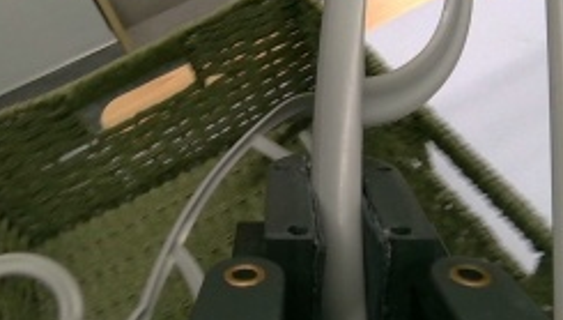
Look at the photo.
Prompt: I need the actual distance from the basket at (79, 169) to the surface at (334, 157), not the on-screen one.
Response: 299 millimeters

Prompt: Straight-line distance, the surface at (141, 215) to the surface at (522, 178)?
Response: 273 millimeters

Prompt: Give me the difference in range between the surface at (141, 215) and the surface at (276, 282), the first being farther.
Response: 300 millimeters

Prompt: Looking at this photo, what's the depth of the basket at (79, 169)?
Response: 349 millimeters

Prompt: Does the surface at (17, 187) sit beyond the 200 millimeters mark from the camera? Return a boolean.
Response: true

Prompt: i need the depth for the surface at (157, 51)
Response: 319 millimeters

